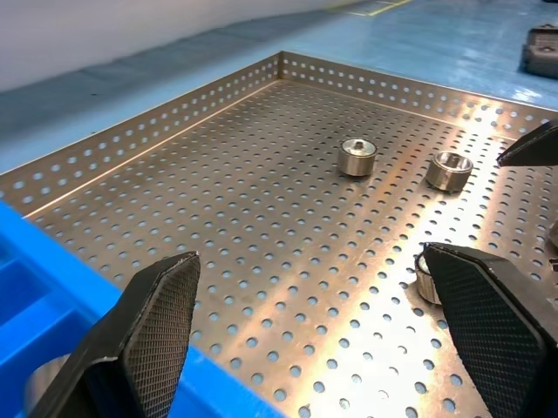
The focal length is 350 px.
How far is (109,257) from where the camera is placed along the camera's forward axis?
24.9 centimetres

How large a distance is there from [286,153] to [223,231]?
0.12 meters

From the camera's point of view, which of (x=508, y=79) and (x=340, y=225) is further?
(x=508, y=79)

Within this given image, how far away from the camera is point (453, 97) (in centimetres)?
40.9

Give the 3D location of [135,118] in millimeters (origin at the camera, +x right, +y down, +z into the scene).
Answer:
(-145, -92, 343)

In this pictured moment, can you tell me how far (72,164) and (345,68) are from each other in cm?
34.9

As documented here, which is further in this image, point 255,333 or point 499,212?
point 499,212

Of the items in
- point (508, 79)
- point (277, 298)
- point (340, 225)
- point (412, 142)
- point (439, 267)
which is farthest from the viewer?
point (508, 79)

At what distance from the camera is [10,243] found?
188 mm

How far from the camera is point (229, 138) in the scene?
1.248 feet

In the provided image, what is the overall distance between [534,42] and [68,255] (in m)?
0.71

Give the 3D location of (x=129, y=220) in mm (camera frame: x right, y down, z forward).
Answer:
(-122, 8, 279)

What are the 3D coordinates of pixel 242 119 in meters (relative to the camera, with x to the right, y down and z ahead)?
(-0.044, -0.110, 0.413)

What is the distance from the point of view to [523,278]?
0.239 feet

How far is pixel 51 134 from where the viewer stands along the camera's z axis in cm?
38.8

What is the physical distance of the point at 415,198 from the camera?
302 mm

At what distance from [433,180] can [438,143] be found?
0.09m

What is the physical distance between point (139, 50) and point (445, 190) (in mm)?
552

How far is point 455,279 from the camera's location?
8.7 centimetres

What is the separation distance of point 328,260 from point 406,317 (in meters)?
0.06

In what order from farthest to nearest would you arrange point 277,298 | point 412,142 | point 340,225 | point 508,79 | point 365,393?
point 508,79
point 412,142
point 340,225
point 277,298
point 365,393

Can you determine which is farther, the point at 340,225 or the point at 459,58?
the point at 459,58

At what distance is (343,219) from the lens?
281mm
